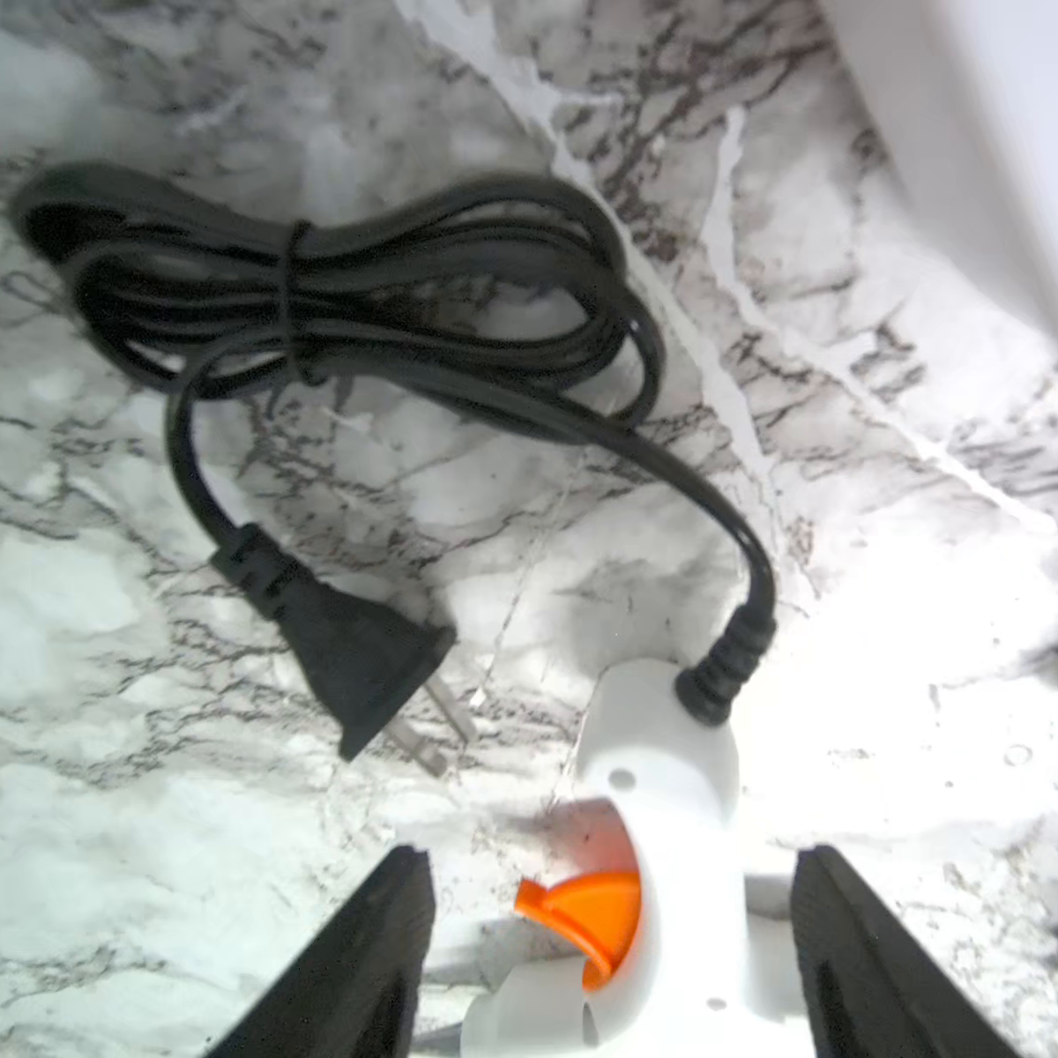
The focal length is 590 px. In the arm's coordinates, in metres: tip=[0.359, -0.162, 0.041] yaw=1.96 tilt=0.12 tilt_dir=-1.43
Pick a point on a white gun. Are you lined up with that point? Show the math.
White gun: pixel (662, 808)
Spot straight below the gripper: (608, 812)
Offset right in the image ≈ 0.009 m
Offset up in the image ≈ 0.003 m
Image right, in the arm's axes = (cos(yaw), sin(yaw)) = (cos(1.96), sin(1.96)) = (-0.379, 0.925)
Image up, in the arm's axes = (-sin(yaw), cos(yaw)) = (-0.925, -0.379)
Move = offset right · image right + offset up · image up = 0.009 · (-0.379, 0.925) + 0.003 · (-0.925, -0.379) = (-0.006, 0.007) m
New position = tip + move = (0.359, -0.162) + (-0.006, 0.007) = (0.353, -0.155) m
Length of the move = √((-0.006)² + 0.007²) = 0.009 m
Lined up (within 0.02 m)? 0.009 < 0.02, so yes
